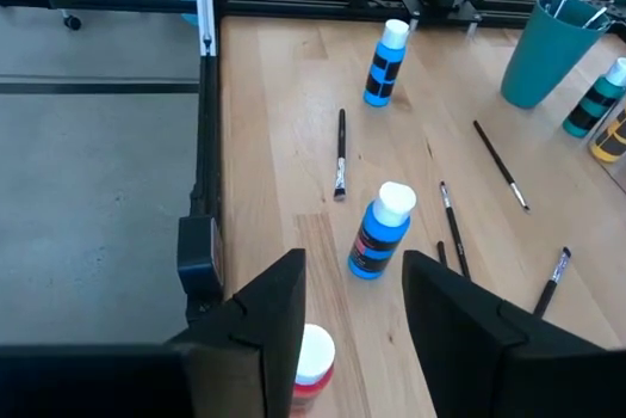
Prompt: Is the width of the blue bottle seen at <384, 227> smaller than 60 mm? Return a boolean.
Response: True

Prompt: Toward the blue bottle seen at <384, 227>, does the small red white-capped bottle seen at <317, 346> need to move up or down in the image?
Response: Up.

